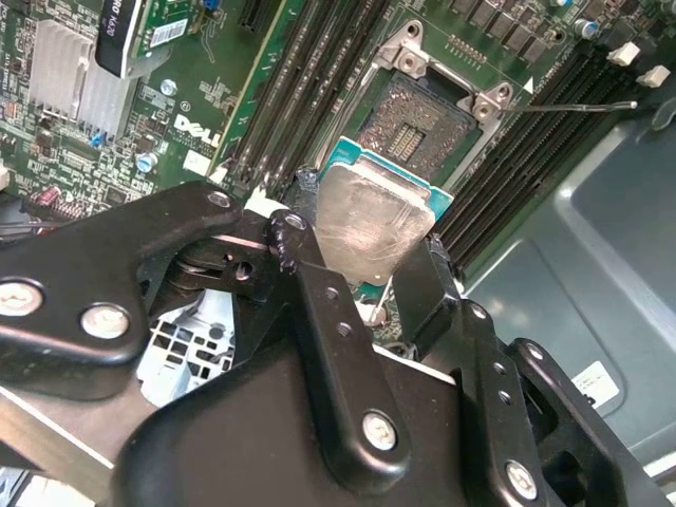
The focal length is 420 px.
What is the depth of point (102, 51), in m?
0.141
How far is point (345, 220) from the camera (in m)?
0.145
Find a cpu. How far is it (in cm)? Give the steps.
Pixel: (369, 218)
Edge pixels: (316, 191), (412, 245)
Size in the image = √((412 - 316)² + (245 - 191)²) = 110 px
Real size ≈ 4.0 cm
Distance = focal length · real size / size in the image = 420 · 4.0 / 110 = 15.3 cm
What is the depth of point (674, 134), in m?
0.192
